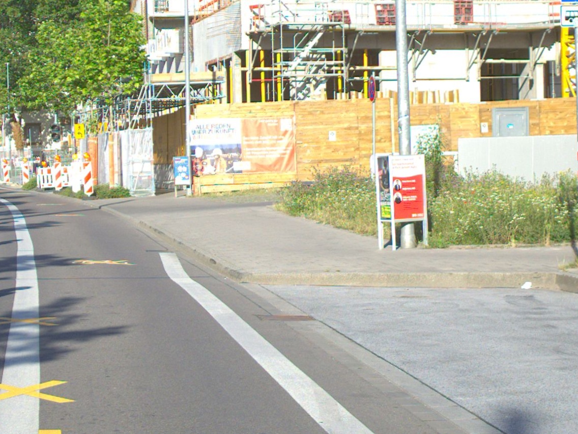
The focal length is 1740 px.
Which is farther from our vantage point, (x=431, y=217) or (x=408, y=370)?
(x=431, y=217)

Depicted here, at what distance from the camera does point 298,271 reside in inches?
789

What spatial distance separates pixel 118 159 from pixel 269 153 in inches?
763

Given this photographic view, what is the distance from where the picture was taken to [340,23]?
69.3 metres

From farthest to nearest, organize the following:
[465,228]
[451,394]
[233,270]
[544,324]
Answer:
[465,228], [233,270], [544,324], [451,394]

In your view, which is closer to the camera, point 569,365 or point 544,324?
point 569,365

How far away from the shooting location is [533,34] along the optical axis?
75.2 m

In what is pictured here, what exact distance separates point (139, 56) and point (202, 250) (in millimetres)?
34660

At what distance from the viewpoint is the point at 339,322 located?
1564cm

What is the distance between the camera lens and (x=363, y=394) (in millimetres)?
11179

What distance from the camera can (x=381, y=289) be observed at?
61.9 ft

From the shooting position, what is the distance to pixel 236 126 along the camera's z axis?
5414cm

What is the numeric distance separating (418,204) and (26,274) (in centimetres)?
539

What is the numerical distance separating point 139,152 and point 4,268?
1493 inches

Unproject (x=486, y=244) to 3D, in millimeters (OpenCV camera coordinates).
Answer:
(2601, 364, 23086)

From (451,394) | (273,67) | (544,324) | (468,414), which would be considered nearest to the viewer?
(468,414)

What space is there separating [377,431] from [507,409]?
1034 millimetres

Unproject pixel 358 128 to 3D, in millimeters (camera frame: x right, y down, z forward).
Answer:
(2173, -2763, 54565)

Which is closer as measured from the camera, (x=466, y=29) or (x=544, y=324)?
(x=544, y=324)

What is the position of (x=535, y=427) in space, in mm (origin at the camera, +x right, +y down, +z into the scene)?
(1364, 1156, 9758)

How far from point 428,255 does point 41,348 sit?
29.3ft

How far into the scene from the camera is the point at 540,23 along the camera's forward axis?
240 feet

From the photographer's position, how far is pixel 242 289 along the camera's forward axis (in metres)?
19.2
